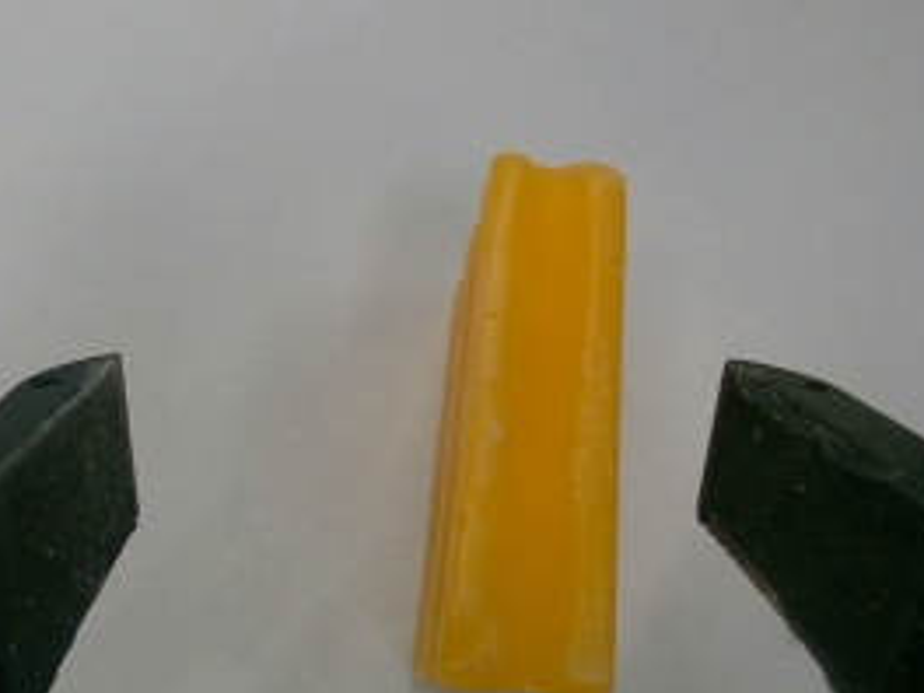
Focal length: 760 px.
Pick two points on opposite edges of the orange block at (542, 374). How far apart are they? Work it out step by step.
Physical size ≈ 10.4 cm
Edge pixels: (513, 692), (561, 169)
Apparent size = sqrt((561 - 513)^2 + (692 - 169)^2) = 525 px
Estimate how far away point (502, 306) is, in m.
0.148
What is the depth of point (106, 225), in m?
0.232
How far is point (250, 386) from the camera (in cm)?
21.6
